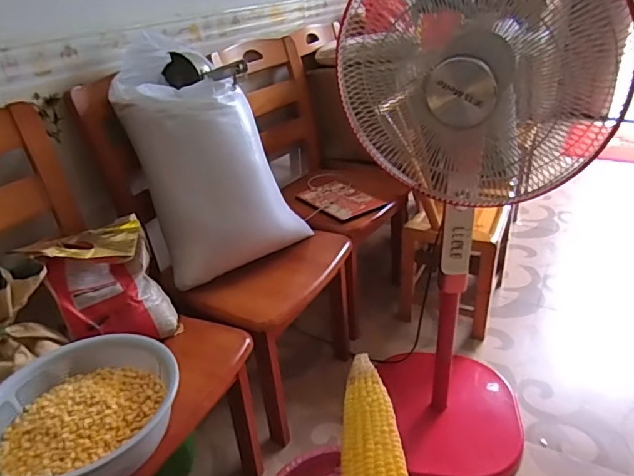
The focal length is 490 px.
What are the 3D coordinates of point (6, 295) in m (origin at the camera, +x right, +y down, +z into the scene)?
(-0.489, 0.091, 0.792)

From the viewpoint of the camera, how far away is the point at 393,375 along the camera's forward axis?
132.0 cm

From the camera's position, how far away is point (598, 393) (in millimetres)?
1309

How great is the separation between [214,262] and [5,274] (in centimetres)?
43.1

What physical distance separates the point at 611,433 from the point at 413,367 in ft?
1.671

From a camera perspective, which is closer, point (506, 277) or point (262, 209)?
point (262, 209)

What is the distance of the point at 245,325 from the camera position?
3.468ft

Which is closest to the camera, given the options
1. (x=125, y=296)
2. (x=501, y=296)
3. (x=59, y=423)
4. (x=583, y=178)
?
(x=59, y=423)

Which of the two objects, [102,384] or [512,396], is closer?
[102,384]

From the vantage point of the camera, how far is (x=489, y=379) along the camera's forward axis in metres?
1.334

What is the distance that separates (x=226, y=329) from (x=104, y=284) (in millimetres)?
252

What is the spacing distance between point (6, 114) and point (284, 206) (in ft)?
1.958

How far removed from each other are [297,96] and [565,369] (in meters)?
1.210

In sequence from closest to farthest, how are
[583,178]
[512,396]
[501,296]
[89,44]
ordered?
[89,44] < [512,396] < [501,296] < [583,178]

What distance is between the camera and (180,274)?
1156 millimetres

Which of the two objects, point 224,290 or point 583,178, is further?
point 583,178

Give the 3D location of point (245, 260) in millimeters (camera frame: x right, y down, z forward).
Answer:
(-171, 53, 1173)

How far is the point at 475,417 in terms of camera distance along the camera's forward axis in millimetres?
1231

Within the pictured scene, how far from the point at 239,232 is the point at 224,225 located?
37mm

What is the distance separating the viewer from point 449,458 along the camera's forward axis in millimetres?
1127

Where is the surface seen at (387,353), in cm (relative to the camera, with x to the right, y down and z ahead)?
(20.8, 33.9, 143.1)

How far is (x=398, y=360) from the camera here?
52.31 inches

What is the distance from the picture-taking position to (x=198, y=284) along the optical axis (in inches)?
45.28
